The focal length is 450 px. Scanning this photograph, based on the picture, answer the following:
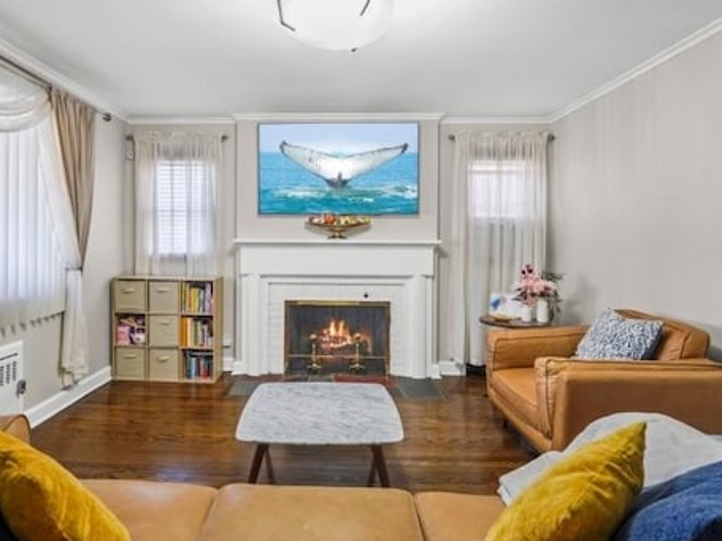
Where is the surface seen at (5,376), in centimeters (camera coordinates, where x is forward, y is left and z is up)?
(258, 215, -64)

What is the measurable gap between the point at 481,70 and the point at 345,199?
1.59 meters

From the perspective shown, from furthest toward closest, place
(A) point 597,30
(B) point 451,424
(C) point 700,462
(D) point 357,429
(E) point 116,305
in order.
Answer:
(E) point 116,305, (B) point 451,424, (A) point 597,30, (D) point 357,429, (C) point 700,462

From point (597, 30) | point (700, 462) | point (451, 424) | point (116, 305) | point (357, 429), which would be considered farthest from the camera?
point (116, 305)

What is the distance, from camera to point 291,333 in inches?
166

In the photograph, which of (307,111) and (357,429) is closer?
(357,429)

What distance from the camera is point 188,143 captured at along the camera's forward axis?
4098 millimetres

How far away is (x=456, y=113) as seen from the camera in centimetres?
416

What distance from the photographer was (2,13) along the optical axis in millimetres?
2167

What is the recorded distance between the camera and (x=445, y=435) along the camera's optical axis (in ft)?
9.84

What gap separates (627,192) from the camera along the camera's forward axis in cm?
332

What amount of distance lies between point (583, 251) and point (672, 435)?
9.39 ft

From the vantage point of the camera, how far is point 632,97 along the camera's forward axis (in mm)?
3263

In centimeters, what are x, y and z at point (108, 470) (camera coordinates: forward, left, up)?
(237, 137, -108)

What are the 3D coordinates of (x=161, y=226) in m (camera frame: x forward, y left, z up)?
(4.11, 1.89, 0.42)

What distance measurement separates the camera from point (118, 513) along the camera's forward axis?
1.26 metres

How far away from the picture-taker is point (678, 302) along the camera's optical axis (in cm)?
292

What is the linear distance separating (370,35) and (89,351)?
127 inches

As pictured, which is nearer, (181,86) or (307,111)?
(181,86)

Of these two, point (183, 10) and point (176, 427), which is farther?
point (176, 427)

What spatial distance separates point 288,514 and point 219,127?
372 centimetres

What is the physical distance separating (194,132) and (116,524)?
3.84 metres

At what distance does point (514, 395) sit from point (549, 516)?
192 centimetres
